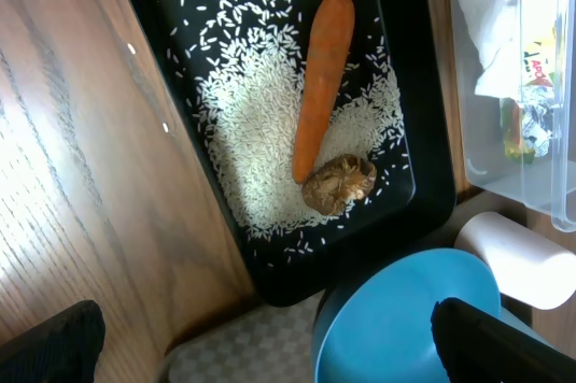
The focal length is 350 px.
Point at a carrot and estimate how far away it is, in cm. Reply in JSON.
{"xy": [335, 17], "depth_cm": 23.4}
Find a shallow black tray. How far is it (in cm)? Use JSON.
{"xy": [388, 224], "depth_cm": 32.6}
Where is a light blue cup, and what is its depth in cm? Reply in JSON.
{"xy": [373, 343], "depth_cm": 37.2}
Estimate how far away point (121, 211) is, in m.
0.256
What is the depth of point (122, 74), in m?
0.230
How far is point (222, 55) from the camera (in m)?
0.242
